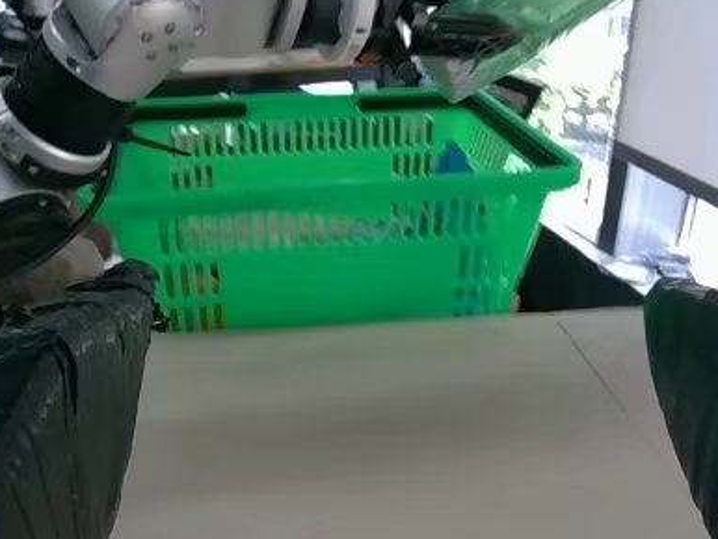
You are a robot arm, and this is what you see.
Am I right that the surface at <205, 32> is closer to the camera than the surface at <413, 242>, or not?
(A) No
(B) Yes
B
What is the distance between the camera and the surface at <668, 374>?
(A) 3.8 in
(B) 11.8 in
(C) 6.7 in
A
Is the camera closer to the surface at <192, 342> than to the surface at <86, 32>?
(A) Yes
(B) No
B
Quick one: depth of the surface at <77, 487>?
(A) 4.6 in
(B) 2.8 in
B
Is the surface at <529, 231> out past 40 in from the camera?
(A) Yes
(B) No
B
